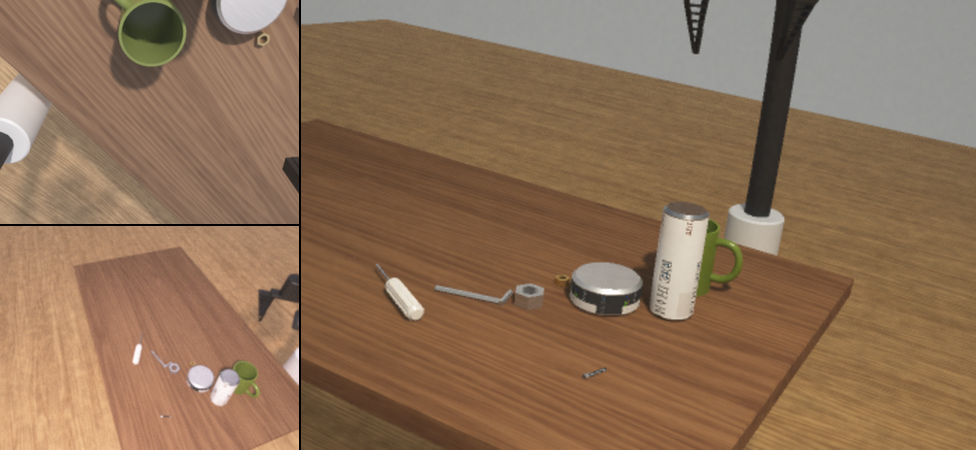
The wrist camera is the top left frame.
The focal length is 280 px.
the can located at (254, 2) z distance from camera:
335 millimetres
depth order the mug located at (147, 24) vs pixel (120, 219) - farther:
pixel (120, 219)
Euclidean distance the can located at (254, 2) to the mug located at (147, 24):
131 millimetres
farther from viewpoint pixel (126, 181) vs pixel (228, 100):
pixel (126, 181)
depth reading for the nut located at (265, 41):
392 millimetres
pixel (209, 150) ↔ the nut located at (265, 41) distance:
199 millimetres
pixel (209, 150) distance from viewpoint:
491 millimetres
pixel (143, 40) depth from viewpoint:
382 millimetres
